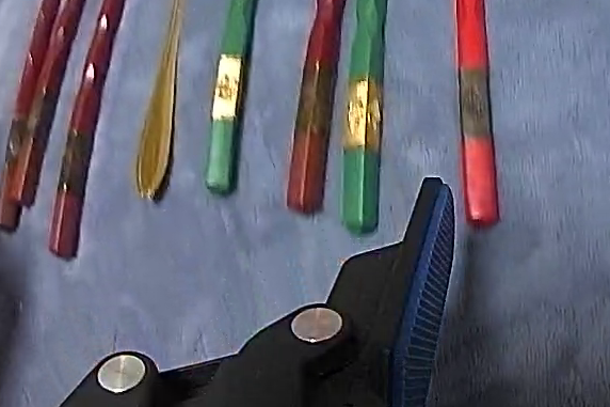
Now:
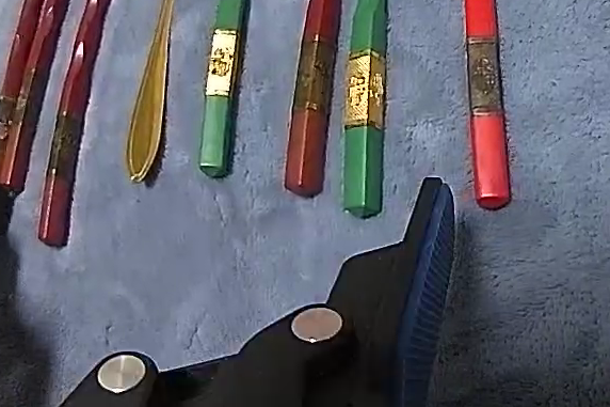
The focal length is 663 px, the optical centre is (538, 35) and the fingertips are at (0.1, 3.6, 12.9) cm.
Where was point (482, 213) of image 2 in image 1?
[472, 231]
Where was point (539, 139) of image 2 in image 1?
[526, 164]
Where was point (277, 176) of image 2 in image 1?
[280, 195]
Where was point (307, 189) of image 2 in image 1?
[308, 207]
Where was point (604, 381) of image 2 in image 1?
[584, 391]
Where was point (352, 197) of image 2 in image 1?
[350, 213]
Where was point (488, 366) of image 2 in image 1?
[478, 375]
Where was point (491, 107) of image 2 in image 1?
[481, 132]
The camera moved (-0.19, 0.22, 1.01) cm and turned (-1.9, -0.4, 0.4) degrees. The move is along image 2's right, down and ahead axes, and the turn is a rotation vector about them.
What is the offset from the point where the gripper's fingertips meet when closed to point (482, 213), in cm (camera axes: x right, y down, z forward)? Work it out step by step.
Same point in image 1: (472, 231)
Lens distortion: small
With the camera's turn undone = (472, 231) rotated by (1.9, 0.4, -0.4) degrees = (479, 208)
Parallax in y = 208 - 213 = -5 px, too small to triangulate
Estimated depth ≈ 14.2 cm
Right of the camera = (x - centre x) · depth / focal length = (482 - 538) · 14.2 / 663 = -1.2 cm
Down from the camera = (y - centre y) · depth / focal length = (213 - 35) · 14.2 / 663 = 3.8 cm
From the fingertips = (right, down, depth) - fingertips = (-1.2, 3.8, 14.2) - (0.1, 3.6, 12.9) = (-1.3, 0.2, 1.3) cm
Between the fingers? maybe
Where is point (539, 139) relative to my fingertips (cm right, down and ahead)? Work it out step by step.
Same point in image 1: (526, 164)
Lens distortion: small
With the camera's turn undone = (526, 164) rotated by (1.9, 0.4, -0.4) degrees = (532, 141)
Parallax in x = 532 - 539 = -7 px, too small to triangulate
Estimated depth ≈ 14.9 cm
Right of the camera = (x - centre x) · depth / focal length = (539 - 538) · 14.9 / 663 = 0.0 cm
Down from the camera = (y - centre y) · depth / focal length = (139 - 35) · 14.9 / 663 = 2.3 cm
From the fingertips = (right, down, depth) - fingertips = (0.0, 2.3, 14.9) - (0.1, 3.6, 12.9) = (-0.1, -1.3, 2.0) cm
Between the fingers? no
